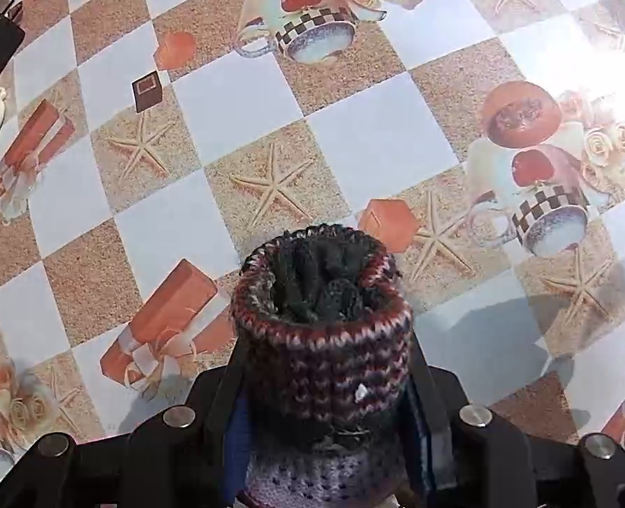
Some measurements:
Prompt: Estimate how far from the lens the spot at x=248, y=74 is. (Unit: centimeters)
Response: 24.1 centimeters

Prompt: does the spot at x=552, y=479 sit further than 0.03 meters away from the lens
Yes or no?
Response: yes

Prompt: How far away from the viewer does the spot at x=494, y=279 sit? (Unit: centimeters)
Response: 21.4 centimeters

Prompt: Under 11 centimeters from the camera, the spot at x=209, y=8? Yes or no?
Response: no

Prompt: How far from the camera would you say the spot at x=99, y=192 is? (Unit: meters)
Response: 0.247 meters

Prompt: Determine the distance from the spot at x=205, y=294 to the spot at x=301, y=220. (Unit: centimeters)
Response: 6.7 centimeters

